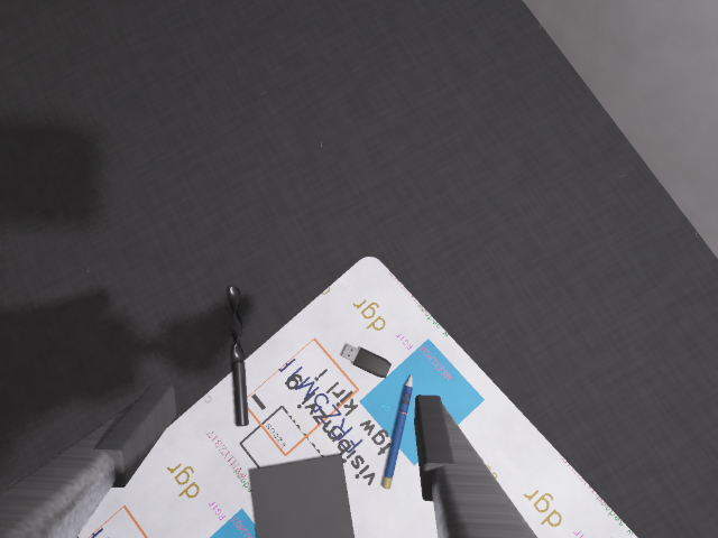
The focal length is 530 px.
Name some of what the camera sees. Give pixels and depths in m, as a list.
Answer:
- tile [302, 500]: 0.431 m
- USB stick [367, 361]: 0.451 m
- pen [397, 435]: 0.438 m

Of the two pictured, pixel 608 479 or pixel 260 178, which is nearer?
pixel 608 479

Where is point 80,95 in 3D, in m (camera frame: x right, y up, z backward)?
(-0.283, 0.176, -0.535)

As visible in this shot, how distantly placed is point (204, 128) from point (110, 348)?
8.91 inches

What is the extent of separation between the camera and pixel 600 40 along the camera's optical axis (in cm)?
74.5

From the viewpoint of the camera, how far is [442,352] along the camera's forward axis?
459 mm

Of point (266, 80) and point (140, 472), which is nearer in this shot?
point (140, 472)

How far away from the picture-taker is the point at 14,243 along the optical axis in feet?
1.65

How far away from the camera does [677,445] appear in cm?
43.2

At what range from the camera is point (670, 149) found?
2.392 ft

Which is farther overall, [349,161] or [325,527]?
[349,161]

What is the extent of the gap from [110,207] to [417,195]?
0.29m

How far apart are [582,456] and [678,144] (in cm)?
49.1

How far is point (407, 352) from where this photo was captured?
46.0 centimetres

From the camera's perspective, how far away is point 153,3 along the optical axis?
1.819 feet

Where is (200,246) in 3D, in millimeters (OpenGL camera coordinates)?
(-148, 21, -492)

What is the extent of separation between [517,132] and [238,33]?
0.983ft

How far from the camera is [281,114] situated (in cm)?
51.8
